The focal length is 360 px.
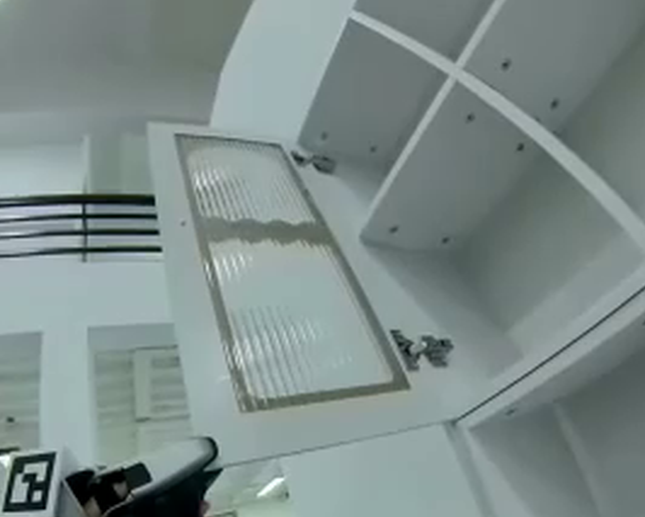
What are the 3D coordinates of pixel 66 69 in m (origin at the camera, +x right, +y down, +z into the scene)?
(-2.405, -2.079, 3.205)

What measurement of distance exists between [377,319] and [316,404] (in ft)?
0.576

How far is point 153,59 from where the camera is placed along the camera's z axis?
3654 millimetres

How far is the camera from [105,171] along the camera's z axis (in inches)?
143.01

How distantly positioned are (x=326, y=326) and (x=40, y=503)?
358mm

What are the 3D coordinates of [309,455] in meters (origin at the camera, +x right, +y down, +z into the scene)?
(-0.035, 0.722, 1.226)

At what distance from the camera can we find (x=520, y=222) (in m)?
0.632

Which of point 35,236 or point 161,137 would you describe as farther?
point 35,236

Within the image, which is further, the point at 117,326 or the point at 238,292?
the point at 117,326

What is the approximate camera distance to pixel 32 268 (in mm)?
1655

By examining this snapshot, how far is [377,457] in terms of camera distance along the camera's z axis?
904mm

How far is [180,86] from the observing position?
3881 mm

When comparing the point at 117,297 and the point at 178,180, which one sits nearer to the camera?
the point at 178,180

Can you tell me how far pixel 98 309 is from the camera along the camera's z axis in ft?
5.433

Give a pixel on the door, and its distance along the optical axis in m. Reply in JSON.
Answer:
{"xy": [275, 273], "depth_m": 0.485}

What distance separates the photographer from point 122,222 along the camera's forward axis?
2539 mm

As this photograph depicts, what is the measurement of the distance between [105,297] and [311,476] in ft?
4.559

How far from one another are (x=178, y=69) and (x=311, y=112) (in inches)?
149.51
